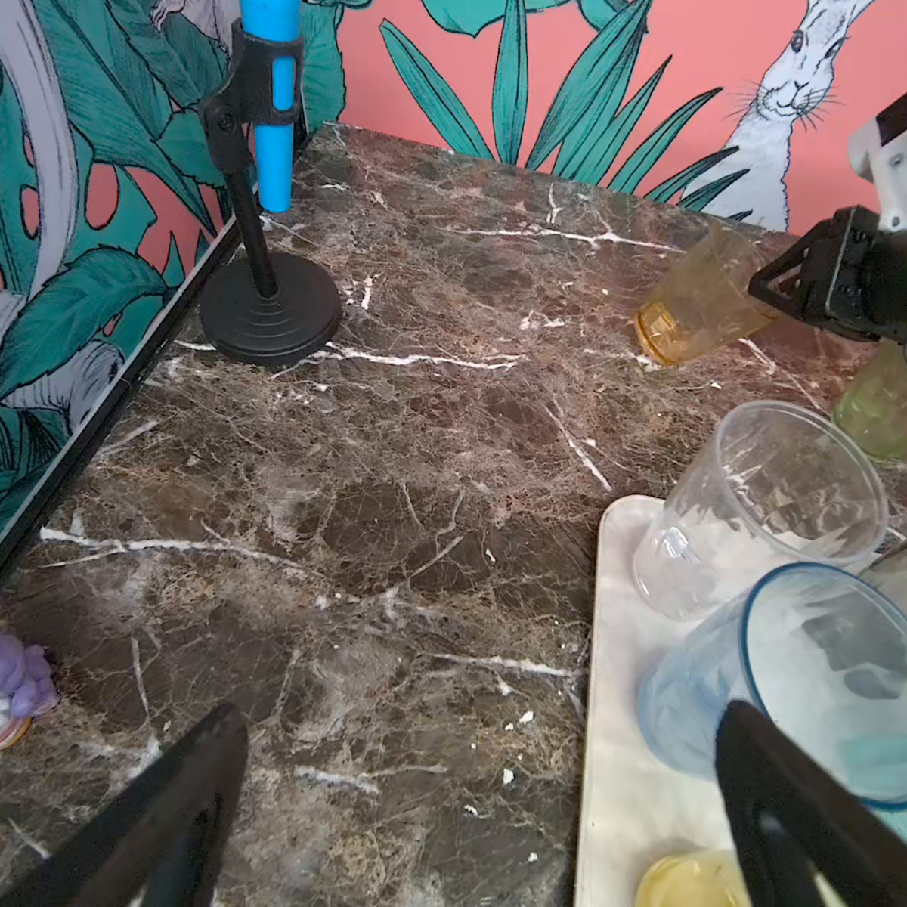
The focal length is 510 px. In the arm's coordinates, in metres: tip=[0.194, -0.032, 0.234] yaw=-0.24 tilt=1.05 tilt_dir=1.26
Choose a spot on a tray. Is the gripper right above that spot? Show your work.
Tray: at (649, 810)
Where the gripper would land: (414, 778)
Error right in the image: about 0.132 m
Error up in the image: about -0.014 m
Image right, in the arm's axes = (cos(yaw), sin(yaw)) = (cos(-0.24), sin(-0.24)) = (0.971, -0.238)
Image up, in the arm's axes = (-sin(yaw), cos(yaw)) = (0.238, 0.971)
Move = error right * image right + error up * image up = 0.132 * (0.971, -0.238) + (-0.014) * (0.238, 0.971) = (0.125, -0.045) m
Goal = tip + move = (0.194, -0.032) + (0.125, -0.045) = (0.319, -0.077) m
Length of the move = sqrt(0.125^2 + (-0.045)^2) = 0.133 m
Lined up (within 0.02 m)? 0.133 >= 0.02, so no
